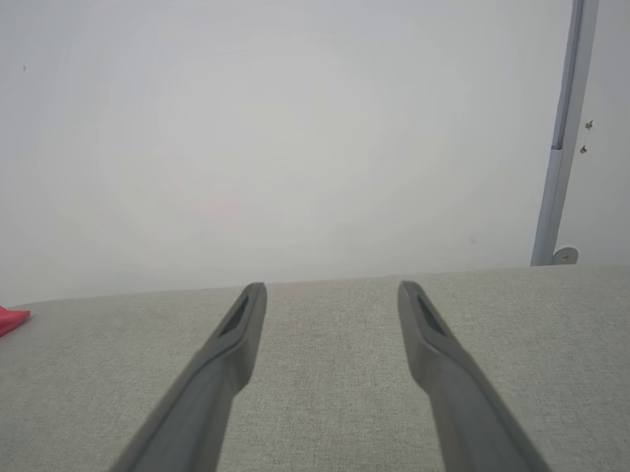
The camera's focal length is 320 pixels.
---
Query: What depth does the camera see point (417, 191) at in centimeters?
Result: About 47.8 cm.
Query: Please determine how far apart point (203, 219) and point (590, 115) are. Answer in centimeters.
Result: They're about 60.1 cm apart.
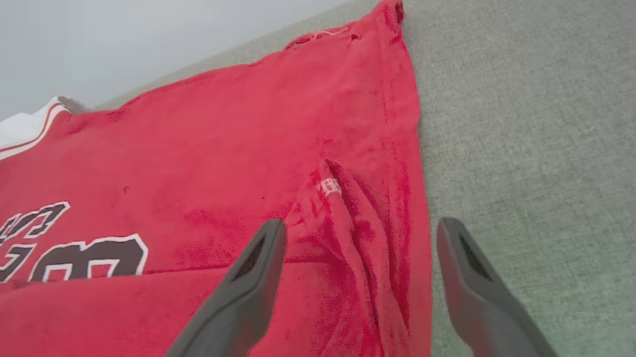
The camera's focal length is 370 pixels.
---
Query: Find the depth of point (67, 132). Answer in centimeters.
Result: 31.0 cm from the camera.
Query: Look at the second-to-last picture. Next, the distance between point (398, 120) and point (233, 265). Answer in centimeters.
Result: Just about 35.8 cm.
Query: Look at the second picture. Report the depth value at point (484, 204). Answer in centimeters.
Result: Somewhere near 14.0 cm.
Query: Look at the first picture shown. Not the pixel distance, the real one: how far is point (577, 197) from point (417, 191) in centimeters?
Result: I get 25.9 cm.
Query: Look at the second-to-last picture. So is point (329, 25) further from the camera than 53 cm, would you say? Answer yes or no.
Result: no
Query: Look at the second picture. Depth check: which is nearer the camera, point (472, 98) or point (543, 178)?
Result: Should be point (543, 178).
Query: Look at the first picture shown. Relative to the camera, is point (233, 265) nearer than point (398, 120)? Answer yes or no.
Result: no
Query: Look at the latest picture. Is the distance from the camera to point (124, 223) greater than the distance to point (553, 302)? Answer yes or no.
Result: yes
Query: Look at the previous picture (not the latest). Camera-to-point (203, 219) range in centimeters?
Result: Estimated at 53.8 cm.
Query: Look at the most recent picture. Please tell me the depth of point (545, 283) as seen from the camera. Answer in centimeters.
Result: Maybe 11.8 cm.
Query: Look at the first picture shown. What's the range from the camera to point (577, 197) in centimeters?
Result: 48.6 cm or so.
